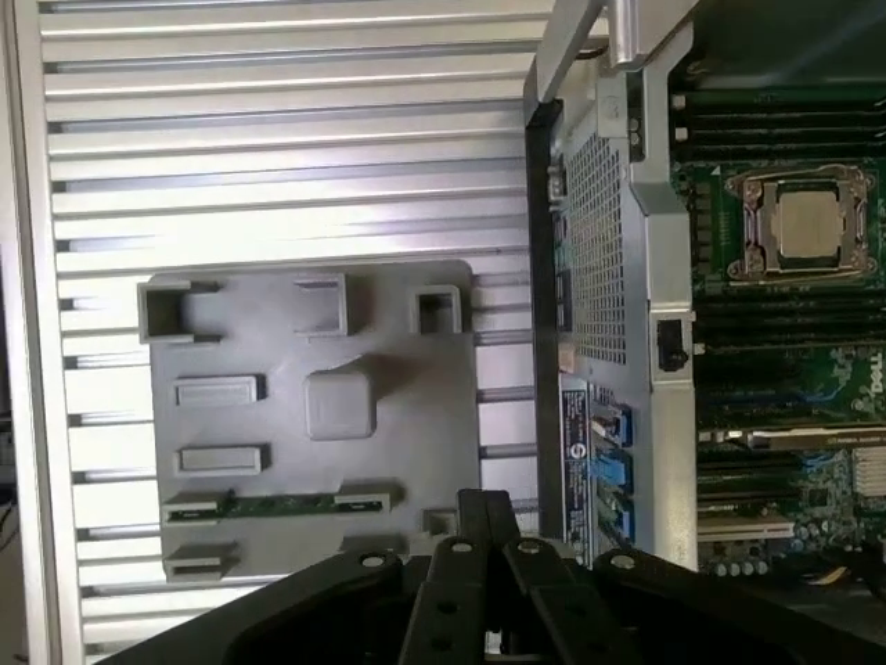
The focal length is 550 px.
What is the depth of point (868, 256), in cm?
35.9
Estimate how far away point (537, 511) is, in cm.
37.8
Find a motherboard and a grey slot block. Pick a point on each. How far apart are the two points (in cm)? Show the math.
Motherboard: pixel (780, 169), depth ≈ 35.5 cm
Grey slot block: pixel (211, 391), depth ≈ 35.8 cm
Offset in the image plane ≈ 40.2 cm
Depth offset = 35.8 - 35.5 = 0.3 cm
Straight-line distance = √(offset in the image plane² + depth offset²) = √(40.2² + 0.3²) = 40.2 cm
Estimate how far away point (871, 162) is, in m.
0.357
